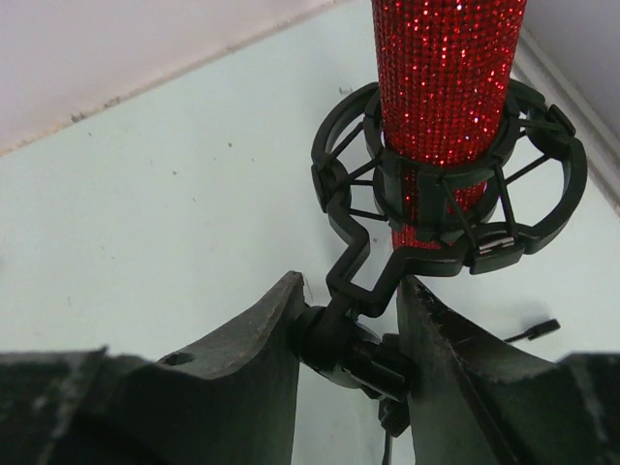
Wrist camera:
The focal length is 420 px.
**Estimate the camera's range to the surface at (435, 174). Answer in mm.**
Approximately 129 mm.

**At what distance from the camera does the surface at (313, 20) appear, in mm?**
About 485 mm.

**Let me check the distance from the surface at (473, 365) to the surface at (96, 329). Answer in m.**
They're about 0.402 m apart.

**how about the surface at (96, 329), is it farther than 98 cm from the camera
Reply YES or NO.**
NO

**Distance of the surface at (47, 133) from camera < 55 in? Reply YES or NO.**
YES

